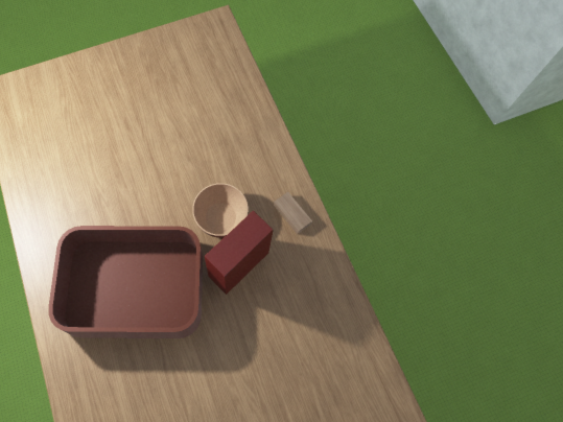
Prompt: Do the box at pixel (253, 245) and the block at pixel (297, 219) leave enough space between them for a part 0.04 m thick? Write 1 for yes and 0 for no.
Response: 1

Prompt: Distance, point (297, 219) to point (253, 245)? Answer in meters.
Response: 0.19

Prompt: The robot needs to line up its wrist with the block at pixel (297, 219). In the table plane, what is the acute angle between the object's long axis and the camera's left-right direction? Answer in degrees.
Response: 52

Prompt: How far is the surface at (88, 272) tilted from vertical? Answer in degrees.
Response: 90

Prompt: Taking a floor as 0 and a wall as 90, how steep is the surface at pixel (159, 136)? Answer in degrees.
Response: 0

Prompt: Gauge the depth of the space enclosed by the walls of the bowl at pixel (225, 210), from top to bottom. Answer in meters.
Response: 0.05

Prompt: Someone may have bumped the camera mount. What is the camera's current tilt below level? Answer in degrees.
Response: 70

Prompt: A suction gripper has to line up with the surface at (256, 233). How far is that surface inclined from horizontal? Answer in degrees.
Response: 0

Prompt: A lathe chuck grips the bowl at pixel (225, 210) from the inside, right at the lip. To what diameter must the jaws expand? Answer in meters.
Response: 0.11

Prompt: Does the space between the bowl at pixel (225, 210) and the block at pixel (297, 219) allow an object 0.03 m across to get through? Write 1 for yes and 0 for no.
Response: 1

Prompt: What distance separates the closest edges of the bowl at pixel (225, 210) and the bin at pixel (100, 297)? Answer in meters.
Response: 0.02

